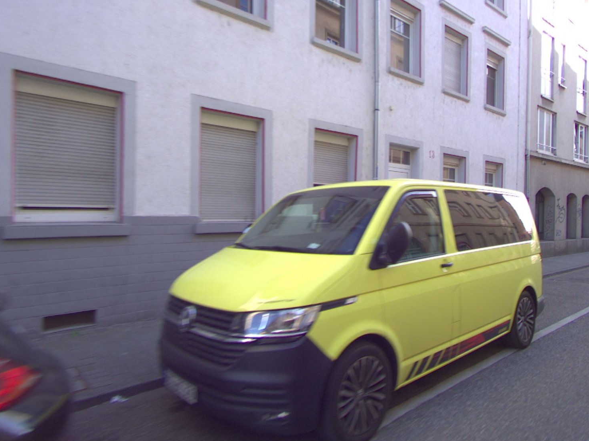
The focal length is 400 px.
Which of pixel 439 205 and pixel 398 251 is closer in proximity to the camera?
pixel 439 205

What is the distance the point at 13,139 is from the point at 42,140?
0.28 m

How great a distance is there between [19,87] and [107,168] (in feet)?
4.03

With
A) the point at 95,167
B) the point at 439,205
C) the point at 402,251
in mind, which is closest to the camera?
the point at 439,205

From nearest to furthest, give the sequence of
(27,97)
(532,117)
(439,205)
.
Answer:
(439,205), (27,97), (532,117)

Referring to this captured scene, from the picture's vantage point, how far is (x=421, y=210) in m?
3.83

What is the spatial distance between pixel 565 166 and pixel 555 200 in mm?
1393

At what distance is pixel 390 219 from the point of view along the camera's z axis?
3.08m

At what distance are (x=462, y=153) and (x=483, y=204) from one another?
6826 millimetres

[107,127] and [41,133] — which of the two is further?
[107,127]

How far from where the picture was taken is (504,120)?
11.7 meters

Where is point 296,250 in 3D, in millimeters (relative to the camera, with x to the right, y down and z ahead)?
(21, 226, 3073)

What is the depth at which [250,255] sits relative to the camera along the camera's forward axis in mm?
3192

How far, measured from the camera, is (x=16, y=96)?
179 inches

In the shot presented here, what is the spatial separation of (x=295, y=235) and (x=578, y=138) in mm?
17445

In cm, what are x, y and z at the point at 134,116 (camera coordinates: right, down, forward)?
(-204, -128, 512)

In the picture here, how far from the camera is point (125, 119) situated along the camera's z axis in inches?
200

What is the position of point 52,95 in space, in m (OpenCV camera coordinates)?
(-2.87, -1.43, 4.76)

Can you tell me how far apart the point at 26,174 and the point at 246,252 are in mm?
3054

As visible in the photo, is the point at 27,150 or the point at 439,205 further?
the point at 27,150

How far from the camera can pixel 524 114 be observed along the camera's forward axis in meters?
12.6

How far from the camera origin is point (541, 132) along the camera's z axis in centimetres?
1363

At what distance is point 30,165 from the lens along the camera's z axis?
182 inches
